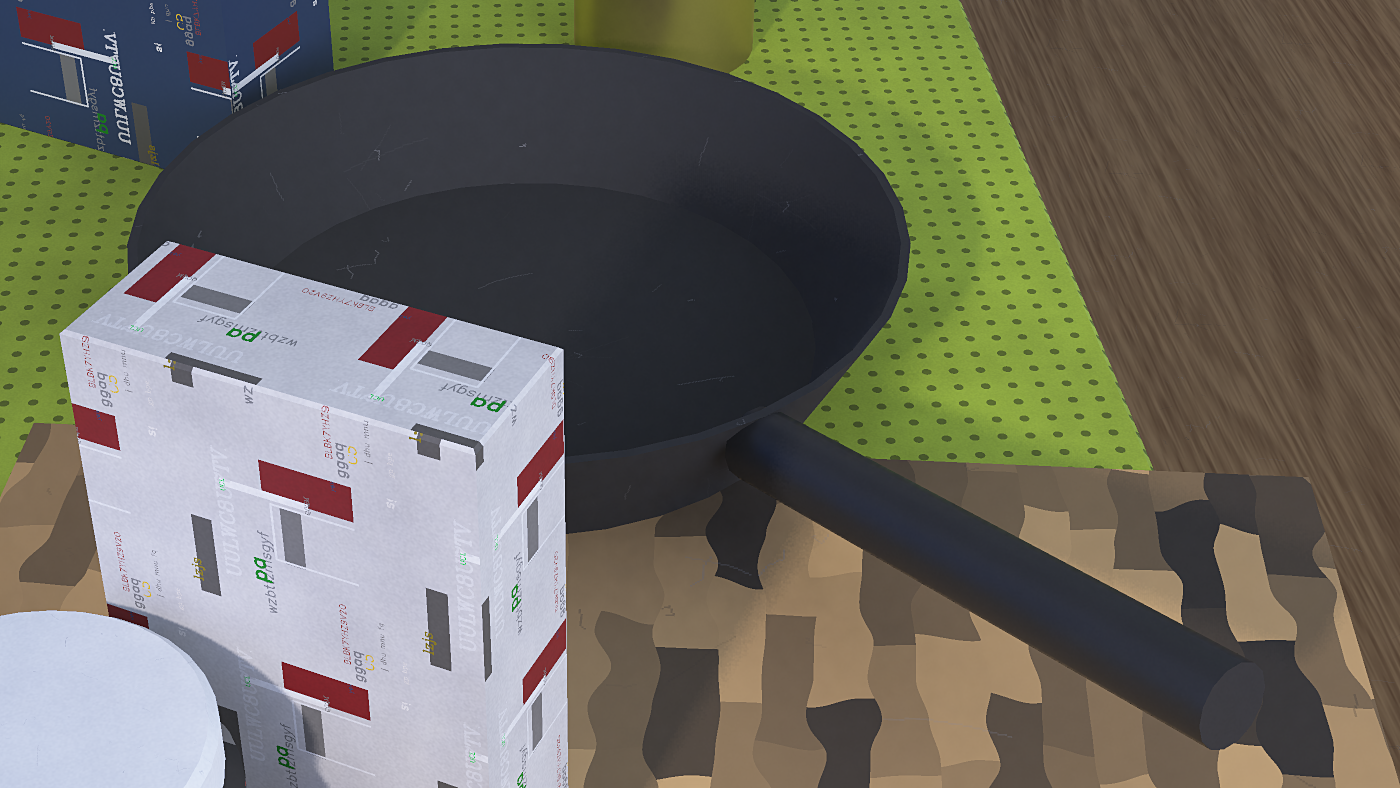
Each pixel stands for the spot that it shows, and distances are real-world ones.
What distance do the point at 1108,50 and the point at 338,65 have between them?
1.628 meters

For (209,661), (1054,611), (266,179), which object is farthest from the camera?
(266,179)

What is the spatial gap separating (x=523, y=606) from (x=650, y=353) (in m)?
0.267

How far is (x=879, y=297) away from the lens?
68.0cm

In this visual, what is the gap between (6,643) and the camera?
0.455 meters

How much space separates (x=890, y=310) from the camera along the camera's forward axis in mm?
660

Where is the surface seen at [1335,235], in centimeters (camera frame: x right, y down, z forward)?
(59.4, -14.8, 208.6)

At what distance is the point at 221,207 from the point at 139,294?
11.46 inches

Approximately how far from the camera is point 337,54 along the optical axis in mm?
872

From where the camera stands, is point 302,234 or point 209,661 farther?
point 302,234

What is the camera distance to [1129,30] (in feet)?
7.903

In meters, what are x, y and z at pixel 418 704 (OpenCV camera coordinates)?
(-0.057, 0.063, 0.452)

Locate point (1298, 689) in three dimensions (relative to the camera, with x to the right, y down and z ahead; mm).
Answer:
(161, 79, 600)

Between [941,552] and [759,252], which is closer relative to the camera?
[941,552]

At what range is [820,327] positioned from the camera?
2.354ft

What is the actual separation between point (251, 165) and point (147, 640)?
314mm

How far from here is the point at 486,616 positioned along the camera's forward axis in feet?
1.416

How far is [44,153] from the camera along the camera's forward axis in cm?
80.6

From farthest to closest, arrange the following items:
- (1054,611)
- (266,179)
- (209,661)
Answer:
(266,179)
(1054,611)
(209,661)

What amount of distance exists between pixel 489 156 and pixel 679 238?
0.254ft

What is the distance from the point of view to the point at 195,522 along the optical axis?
448 millimetres

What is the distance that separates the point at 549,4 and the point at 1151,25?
1.624m
